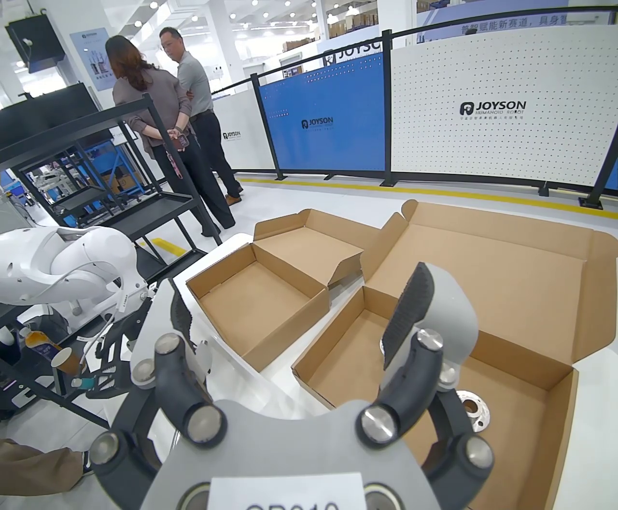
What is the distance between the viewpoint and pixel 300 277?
0.530m

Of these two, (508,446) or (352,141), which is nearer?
(508,446)

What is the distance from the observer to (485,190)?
1747 mm

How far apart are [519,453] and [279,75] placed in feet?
9.443

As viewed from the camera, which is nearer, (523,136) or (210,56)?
(523,136)

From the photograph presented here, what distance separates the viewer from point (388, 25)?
2.243 metres

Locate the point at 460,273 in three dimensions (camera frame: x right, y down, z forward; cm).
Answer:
(28.8, 3.9, 40.2)

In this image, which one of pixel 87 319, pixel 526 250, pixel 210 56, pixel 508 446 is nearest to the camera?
pixel 508 446

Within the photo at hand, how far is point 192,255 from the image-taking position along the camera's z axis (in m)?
1.107

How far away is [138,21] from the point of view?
2906mm

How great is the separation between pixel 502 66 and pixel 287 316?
1.990m

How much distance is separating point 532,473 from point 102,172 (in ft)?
10.058

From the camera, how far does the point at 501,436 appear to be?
10.68 inches

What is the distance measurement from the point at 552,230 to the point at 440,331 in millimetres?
515

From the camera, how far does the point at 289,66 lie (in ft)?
6.737

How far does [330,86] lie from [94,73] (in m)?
2.667

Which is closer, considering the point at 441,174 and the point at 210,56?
the point at 441,174

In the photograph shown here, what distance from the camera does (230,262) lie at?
0.650 m

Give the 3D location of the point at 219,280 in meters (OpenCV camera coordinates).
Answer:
(-0.218, 0.082, 0.642)

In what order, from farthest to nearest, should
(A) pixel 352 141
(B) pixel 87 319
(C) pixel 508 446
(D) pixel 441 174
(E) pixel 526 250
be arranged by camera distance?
(A) pixel 352 141, (D) pixel 441 174, (B) pixel 87 319, (E) pixel 526 250, (C) pixel 508 446

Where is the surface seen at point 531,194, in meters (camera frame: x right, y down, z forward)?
(1.706, -0.420, 1.578)

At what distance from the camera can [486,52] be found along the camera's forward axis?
1.303 meters

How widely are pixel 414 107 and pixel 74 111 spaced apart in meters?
3.116
